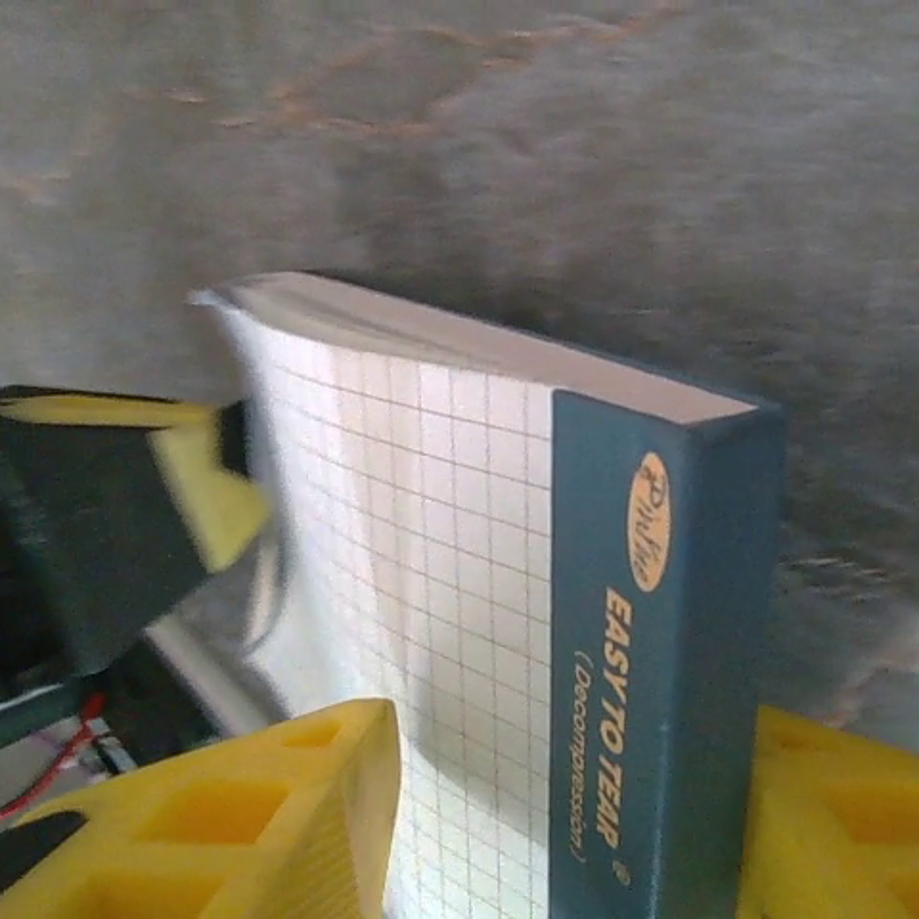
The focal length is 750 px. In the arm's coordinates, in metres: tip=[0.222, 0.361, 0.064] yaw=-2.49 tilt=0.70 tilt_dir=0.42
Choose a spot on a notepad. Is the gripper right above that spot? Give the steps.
Notepad: at (450, 573)
Spot straight below the gripper: (554, 734)
Error right in the picture ~ -0.012 m
Error up in the picture ~ 0.020 m
Picture right, in the arm's axes = (cos(yaw), sin(yaw)) = (cos(-2.49), sin(-2.49)) = (-0.795, -0.606)
Picture up, in the arm's axes = (-sin(yaw), cos(yaw)) = (0.606, -0.795)
Move = error right * picture right + error up * picture up = -0.012 * (-0.795, -0.606) + 0.020 * (0.606, -0.795) = (0.022, -0.009) m
Goal = tip + move = (0.222, 0.361) + (0.022, -0.009) = (0.244, 0.352) m
Length of the move = sqrt(0.022**2 + (-0.009)**2) = 0.024 m
Lined up (within 0.02 m)? 0.024 >= 0.02, so no
